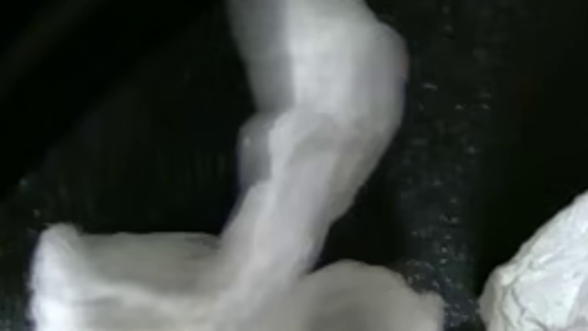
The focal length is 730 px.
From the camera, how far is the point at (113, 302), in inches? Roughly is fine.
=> 3
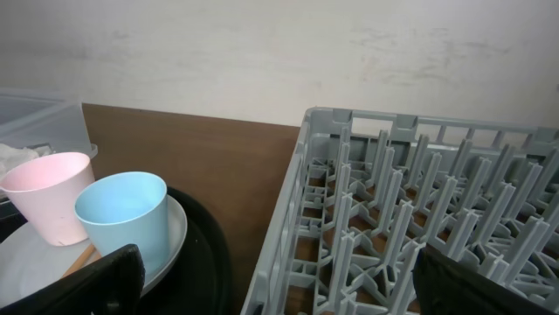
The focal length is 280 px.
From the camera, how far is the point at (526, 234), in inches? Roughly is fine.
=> 10
